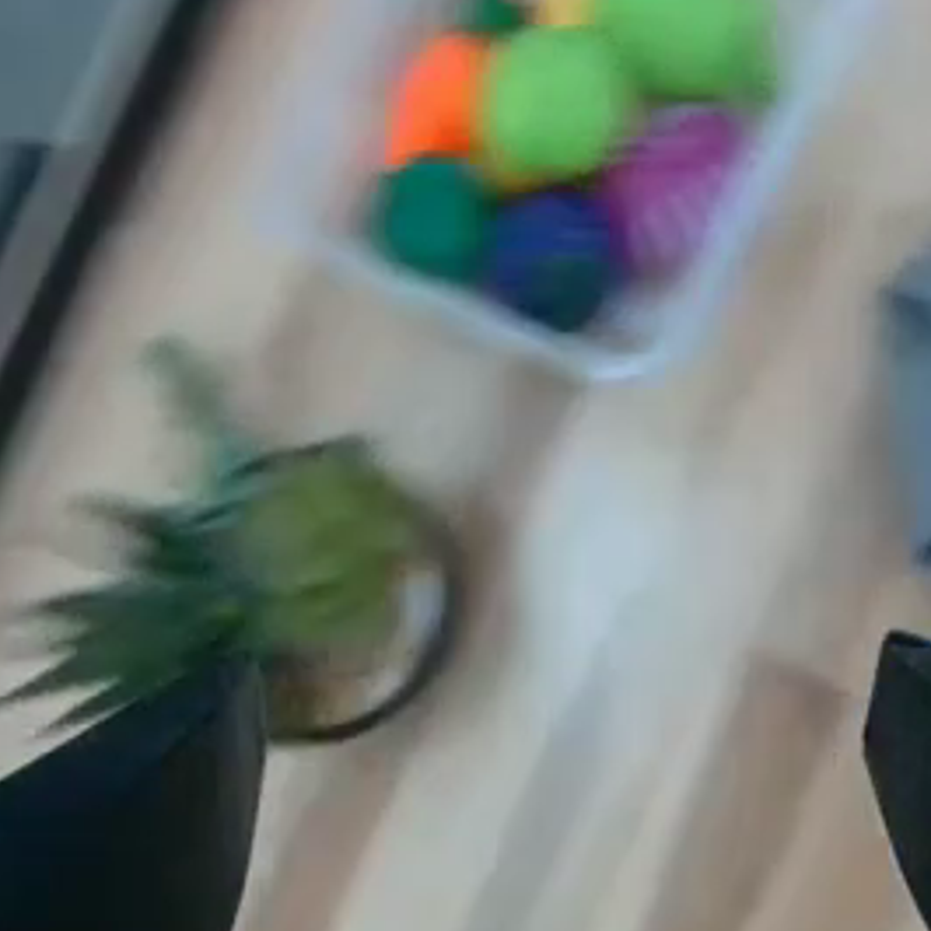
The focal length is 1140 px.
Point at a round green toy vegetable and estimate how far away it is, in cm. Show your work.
Location: (554, 85)
Edges: (481, 105), (635, 105)
Size in pixels = 635 − 481 = 154 px
Actual size ≈ 5.1 cm
Depth = focal length × actual size / size in pixels = 1140 × 5.1 / 154 = 37.8 cm
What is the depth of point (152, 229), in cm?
49.9
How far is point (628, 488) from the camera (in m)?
0.414
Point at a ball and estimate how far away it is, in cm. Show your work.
Location: (670, 173)
Edges: (627, 262), (702, 107)
Size in pixels = √((702 − 627)² + (262 − 107)²) = 172 px
Actual size ≈ 5.8 cm
Depth = focal length × actual size / size in pixels = 1140 × 5.8 / 172 = 38.4 cm
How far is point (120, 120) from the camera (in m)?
0.495
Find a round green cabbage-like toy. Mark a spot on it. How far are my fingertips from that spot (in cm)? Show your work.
Where the fingertips would meet: pixel (557, 696), depth ≈ 11.0 cm
Round green cabbage-like toy: pixel (687, 1), depth ≈ 37.7 cm
Ahead = object depth − fingertip depth = 37.7 − 11.0 = 26.7 cm
Right of the fingertips ≈ 6.9 cm
Down from the fingertips ≈ -18.5 cm
Total distance = √(ahead² + right² + down²) = √(26.7² + 6.9² + (-18.5)²) = 33.2 cm
